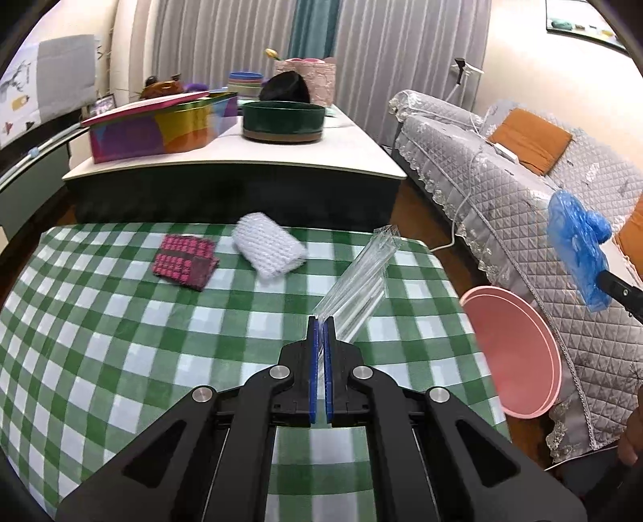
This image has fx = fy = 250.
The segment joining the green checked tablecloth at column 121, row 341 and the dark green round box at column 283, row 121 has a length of 35.4 cm.
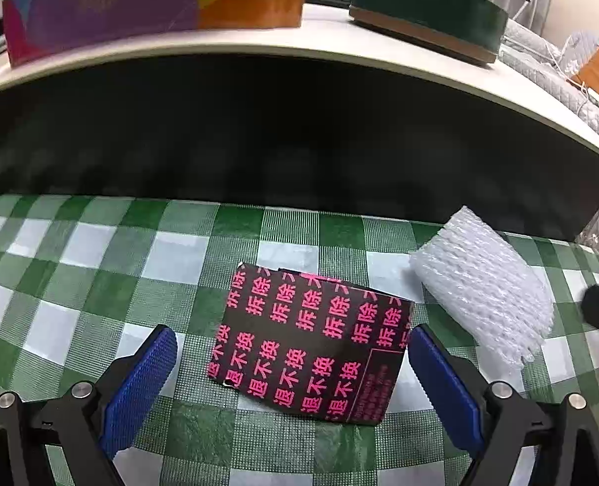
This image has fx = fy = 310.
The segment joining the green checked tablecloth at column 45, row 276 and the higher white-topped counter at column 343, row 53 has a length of 20.0 cm.
